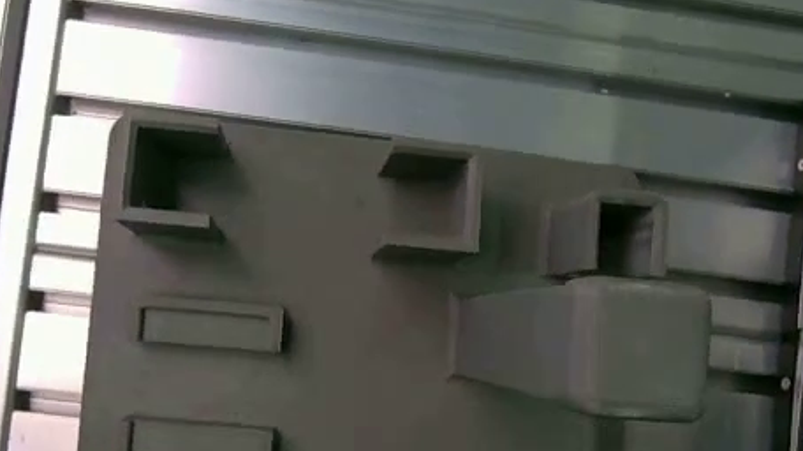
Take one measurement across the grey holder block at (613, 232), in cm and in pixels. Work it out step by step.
Actual span ≈ 4.5 cm
Endpoints: (544, 231), (666, 233)
Span in the image = √((666 − 544)² + (233 − 231)²) = 122 px
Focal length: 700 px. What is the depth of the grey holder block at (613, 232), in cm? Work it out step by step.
Distance from the camera = focal length × actual span ÷ span in the image = 700 × 4.5 ÷ 122 = 25.8 cm
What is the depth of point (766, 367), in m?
0.295
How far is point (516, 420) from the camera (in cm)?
28.1
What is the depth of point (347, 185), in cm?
27.9
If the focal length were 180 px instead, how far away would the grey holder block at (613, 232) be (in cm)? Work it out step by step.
Distance from the camera = focal length × actual span ÷ span in the image = 180 × 4.5 ÷ 122 = 6.6 cm
